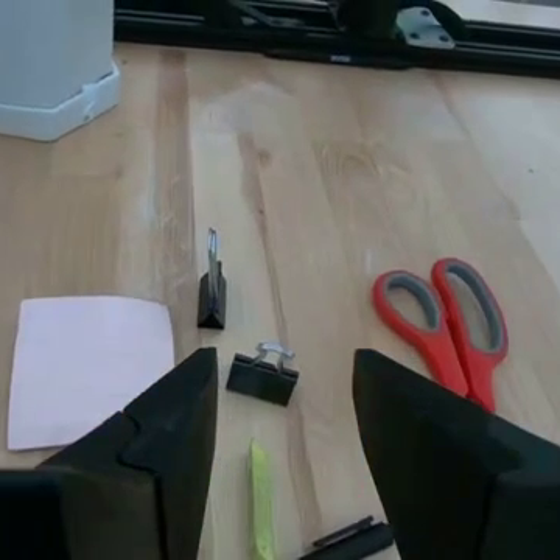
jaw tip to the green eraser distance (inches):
5.2
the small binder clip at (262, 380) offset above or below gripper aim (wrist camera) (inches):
2.9 down
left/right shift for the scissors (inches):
4.4 to the right
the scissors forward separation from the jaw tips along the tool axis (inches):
5.7
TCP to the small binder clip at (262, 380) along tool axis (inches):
4.5
